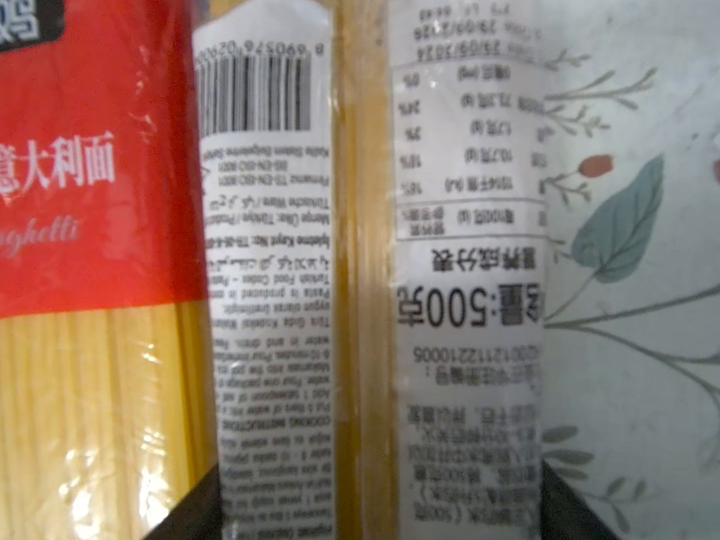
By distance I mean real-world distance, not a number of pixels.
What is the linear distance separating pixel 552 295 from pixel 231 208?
8.4 cm

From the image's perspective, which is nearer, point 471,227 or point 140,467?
point 471,227

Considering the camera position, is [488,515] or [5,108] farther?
[5,108]

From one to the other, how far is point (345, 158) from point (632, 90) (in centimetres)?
7.8

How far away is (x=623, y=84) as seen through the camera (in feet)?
0.275

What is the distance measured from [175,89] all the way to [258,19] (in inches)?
1.40

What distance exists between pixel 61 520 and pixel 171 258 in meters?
0.071

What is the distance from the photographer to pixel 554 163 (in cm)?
8.8

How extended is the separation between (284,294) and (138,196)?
5.0 cm

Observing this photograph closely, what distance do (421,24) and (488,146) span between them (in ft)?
0.090

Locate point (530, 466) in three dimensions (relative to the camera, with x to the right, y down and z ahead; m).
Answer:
(0.035, 0.038, 0.067)

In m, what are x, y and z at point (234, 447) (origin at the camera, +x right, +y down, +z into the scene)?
(-0.026, 0.035, 0.072)

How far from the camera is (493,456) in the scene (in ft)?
0.215

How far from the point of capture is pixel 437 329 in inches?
2.59

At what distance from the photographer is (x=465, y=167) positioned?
0.216 ft

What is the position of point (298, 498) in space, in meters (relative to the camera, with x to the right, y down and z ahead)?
(-0.012, 0.044, 0.070)

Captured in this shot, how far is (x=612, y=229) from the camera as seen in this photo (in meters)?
0.085

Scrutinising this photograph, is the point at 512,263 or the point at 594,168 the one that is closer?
the point at 512,263

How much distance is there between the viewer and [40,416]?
0.094 metres

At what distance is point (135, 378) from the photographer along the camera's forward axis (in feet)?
0.299

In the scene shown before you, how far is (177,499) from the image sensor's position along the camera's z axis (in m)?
0.092
